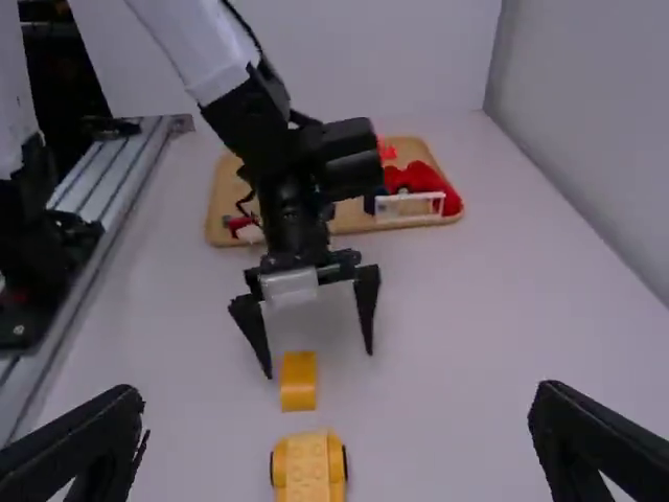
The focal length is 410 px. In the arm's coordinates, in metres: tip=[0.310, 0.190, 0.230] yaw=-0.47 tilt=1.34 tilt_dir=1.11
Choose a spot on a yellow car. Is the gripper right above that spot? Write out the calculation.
Yellow car: at (307, 462)
Where the gripper would land: below the picture
Offset right in the picture ≈ -0.029 m
Offset up in the picture ≈ 0.090 m
Picture right, in the arm's axes = (cos(yaw), sin(yaw)) = (cos(-0.47), sin(-0.47)) = (0.892, -0.453)
Picture up, in the arm's axes = (-sin(yaw), cos(yaw)) = (0.453, 0.892)
Move = offset right * picture right + offset up * picture up = -0.029 * (0.892, -0.453) + 0.090 * (0.453, 0.892) = (0.015, 0.093) m
Target = tip + move = (0.310, 0.190) + (0.015, 0.093) = (0.325, 0.283) m
Distance to move = sqrt(0.015^2 + 0.093^2) = 0.094 m
Lined up (within 0.02 m)? 0.094 >= 0.02, so no
